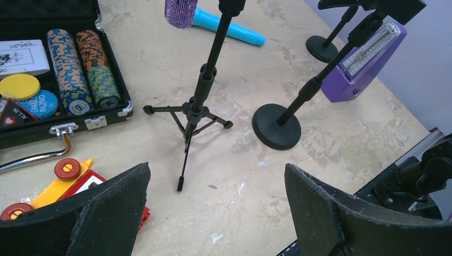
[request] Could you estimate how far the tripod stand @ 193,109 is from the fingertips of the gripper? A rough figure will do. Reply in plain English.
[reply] It's 19 centimetres.
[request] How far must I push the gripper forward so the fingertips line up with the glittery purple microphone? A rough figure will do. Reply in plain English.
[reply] About 22 centimetres.
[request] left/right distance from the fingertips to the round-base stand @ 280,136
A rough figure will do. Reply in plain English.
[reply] 11 centimetres right to line up with the round-base stand @ 280,136.
